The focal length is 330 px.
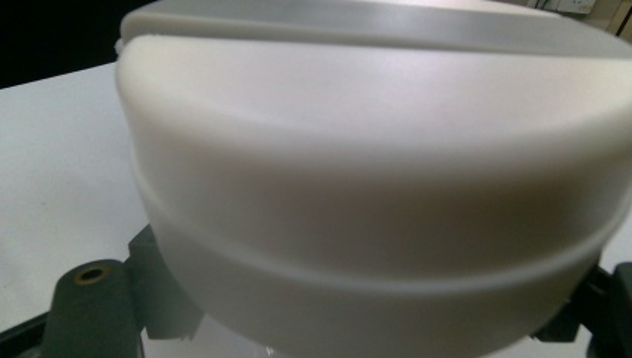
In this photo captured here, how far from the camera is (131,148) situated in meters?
0.237

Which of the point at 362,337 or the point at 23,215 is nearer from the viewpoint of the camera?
the point at 362,337

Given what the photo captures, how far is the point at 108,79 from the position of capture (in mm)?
338

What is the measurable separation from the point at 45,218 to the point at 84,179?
3.5 cm

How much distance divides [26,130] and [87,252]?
0.163 m

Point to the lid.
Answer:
(373, 163)

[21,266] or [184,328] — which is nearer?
[184,328]

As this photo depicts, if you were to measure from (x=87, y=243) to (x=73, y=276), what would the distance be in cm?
13.0

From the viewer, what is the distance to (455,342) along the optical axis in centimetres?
6.1

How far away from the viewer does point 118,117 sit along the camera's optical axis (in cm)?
27.5

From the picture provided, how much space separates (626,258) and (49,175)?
0.339 m

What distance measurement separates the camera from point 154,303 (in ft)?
0.229

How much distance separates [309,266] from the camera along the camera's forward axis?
0.187 ft

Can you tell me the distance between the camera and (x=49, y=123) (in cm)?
26.3

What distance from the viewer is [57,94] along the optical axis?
1.002 feet

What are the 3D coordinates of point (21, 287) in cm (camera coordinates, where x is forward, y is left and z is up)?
(14.6, 13.3, -4.9)

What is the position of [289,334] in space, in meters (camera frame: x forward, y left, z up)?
(0.060, 0.005, -0.029)

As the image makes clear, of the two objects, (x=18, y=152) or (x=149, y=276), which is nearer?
(x=149, y=276)
